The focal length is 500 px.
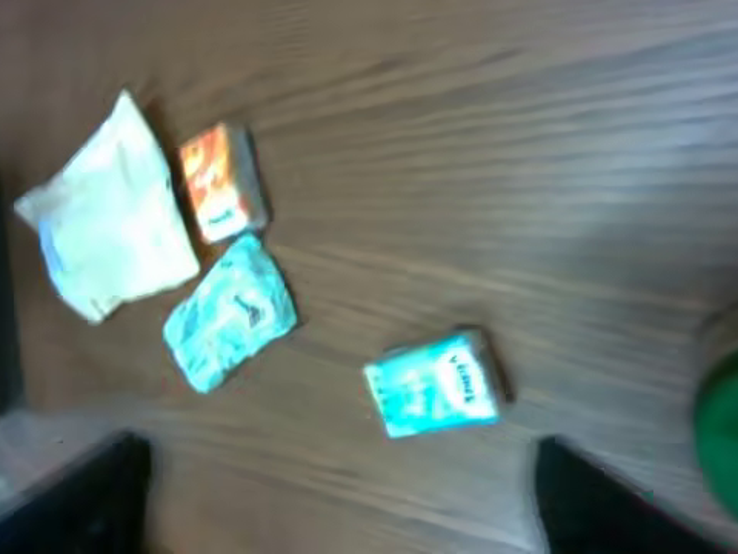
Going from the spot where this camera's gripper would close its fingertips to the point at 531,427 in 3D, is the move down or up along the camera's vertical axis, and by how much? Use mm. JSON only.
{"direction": "down", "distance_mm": 52}

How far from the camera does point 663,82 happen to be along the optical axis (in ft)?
0.761

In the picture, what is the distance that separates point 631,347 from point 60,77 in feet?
1.806

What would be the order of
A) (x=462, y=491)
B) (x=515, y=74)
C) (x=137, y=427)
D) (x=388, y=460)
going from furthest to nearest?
1. (x=137, y=427)
2. (x=388, y=460)
3. (x=462, y=491)
4. (x=515, y=74)

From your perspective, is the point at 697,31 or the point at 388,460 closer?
the point at 697,31

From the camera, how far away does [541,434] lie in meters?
0.288

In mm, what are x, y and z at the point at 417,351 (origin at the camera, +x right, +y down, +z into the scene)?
(28, 43, 289)

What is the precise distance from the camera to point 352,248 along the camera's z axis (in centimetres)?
33.5

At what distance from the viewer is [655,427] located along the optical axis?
0.256 meters

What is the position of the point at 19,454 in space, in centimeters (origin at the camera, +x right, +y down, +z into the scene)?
(-49.4, 25.1, 68.4)

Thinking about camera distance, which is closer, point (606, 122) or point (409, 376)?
point (606, 122)

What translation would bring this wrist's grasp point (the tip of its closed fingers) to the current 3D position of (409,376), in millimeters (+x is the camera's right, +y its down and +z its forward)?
(27, 23, 198)

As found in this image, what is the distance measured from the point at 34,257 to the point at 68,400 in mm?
175

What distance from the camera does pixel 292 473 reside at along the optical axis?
0.399m

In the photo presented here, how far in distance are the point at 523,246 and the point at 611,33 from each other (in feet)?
0.364

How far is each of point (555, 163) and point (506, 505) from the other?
0.204m

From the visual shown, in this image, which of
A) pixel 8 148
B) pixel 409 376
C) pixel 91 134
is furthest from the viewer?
pixel 8 148

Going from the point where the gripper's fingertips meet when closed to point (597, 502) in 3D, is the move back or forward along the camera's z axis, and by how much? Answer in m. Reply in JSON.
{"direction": "back", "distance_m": 0.025}

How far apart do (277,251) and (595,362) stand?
8.81 inches

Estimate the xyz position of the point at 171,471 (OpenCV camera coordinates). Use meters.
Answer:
(-0.197, 0.194, 0.489)

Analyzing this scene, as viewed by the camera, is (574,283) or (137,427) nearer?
(574,283)

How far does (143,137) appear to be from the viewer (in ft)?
1.302

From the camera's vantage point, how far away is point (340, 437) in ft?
1.202

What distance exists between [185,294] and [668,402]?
36.4 cm

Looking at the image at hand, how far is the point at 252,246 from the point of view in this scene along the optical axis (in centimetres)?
36.7

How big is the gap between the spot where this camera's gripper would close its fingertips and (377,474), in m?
0.280

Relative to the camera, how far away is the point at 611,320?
259 millimetres
